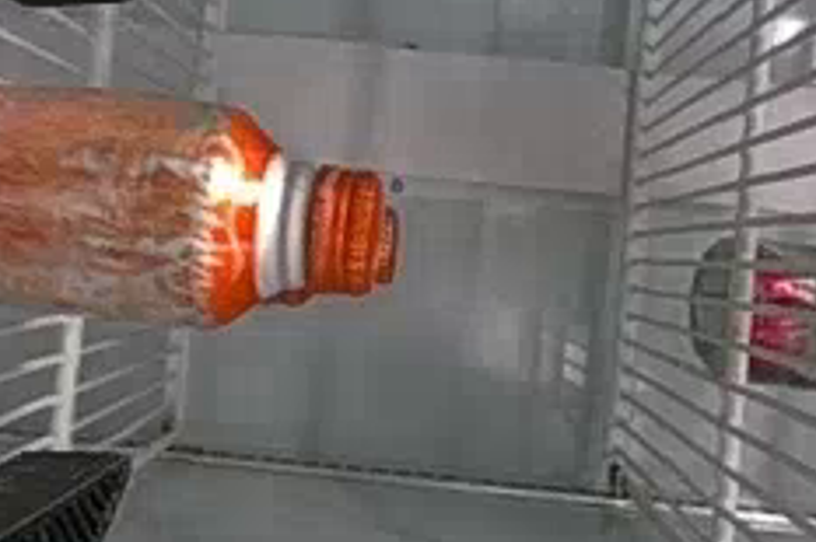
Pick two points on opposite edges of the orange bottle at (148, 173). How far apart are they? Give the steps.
Physical size ≈ 6.2 cm
Opposite edges: (136, 315), (156, 96)
Apparent size = √((156 − 136)² + (315 − 96)²) = 220 px
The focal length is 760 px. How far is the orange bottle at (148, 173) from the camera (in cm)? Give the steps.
Depth = focal length × physical size / apparent size = 760 × 6.2 / 220 = 21.4 cm
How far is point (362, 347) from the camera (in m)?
0.50
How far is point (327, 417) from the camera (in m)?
0.50
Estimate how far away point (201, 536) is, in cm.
35.5
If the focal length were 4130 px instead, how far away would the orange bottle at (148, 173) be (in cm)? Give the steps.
Depth = focal length × physical size / apparent size = 4130 × 6.2 / 220 = 116.4 cm
